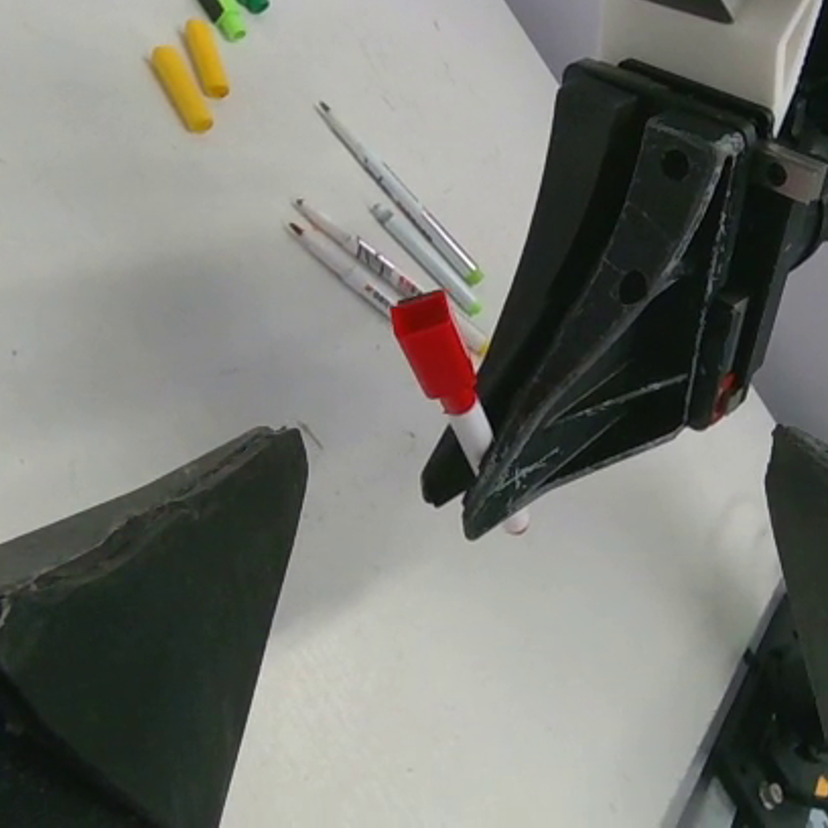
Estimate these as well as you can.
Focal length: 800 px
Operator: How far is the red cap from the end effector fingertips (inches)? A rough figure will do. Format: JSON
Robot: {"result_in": 2}
